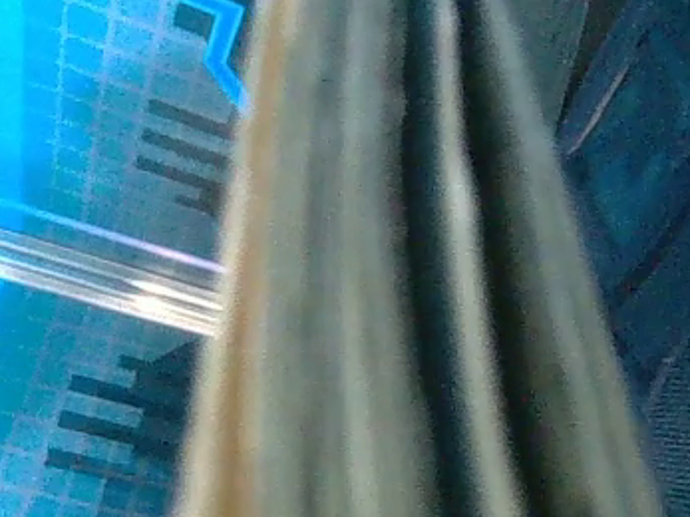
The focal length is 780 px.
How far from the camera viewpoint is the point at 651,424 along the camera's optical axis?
0.893 feet

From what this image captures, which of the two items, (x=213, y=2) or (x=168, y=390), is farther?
(x=168, y=390)

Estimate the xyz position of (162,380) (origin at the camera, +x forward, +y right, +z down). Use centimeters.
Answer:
(89.7, -21.3, 14.2)

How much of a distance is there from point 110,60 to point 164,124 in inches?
3.03

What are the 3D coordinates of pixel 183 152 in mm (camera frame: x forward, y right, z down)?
(710, -147, -97)

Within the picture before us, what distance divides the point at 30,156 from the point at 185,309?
26.1 centimetres

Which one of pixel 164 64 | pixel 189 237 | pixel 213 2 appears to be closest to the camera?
pixel 213 2

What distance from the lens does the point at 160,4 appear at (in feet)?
1.864

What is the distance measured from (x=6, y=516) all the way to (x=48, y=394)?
0.134m

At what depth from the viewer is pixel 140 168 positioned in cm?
74.2

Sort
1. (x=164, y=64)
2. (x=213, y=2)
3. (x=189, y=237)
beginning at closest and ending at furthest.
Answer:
(x=213, y=2)
(x=164, y=64)
(x=189, y=237)

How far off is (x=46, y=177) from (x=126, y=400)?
0.265 meters

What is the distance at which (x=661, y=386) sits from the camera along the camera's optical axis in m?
0.275

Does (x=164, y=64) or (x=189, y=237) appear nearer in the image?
(x=164, y=64)

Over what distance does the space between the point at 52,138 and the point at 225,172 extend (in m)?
0.164

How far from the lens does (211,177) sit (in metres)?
0.740

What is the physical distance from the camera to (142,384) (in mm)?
887

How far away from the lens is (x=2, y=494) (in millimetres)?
788

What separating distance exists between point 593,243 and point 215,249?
545mm

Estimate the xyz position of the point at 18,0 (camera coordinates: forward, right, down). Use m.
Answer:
(0.584, -0.245, -0.193)

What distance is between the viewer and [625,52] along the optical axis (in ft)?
1.276

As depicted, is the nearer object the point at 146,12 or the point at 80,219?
the point at 146,12

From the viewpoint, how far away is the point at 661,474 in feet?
0.857
